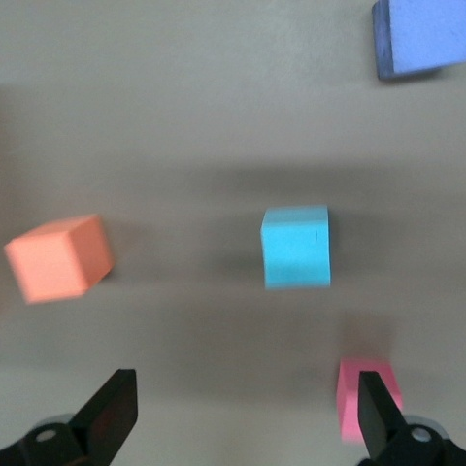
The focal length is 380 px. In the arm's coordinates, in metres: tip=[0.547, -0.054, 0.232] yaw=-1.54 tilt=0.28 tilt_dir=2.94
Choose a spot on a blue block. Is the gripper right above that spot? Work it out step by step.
Blue block: at (294, 232)
Going straight down, the gripper lands at: (274, 234)
Error right in the image ≈ 0.018 m
Error up in the image ≈ 0.001 m
Image right, in the arm's axes = (cos(yaw), sin(yaw)) = (cos(-1.54), sin(-1.54)) = (0.031, -1.000)
Image up, in the arm's axes = (-sin(yaw), cos(yaw)) = (1.000, 0.031)
Move = error right × image right + error up × image up = 0.018 × (0.031, -1.000) + 0.001 × (1.000, 0.031) = (0.002, -0.018) m
New position = tip + move = (0.547, -0.054) + (0.002, -0.018) = (0.549, -0.072) m
Distance to move = √(0.002² + (-0.018)²) = 0.018 m
Lined up (within 0.02 m)? 0.018 < 0.02, so yes
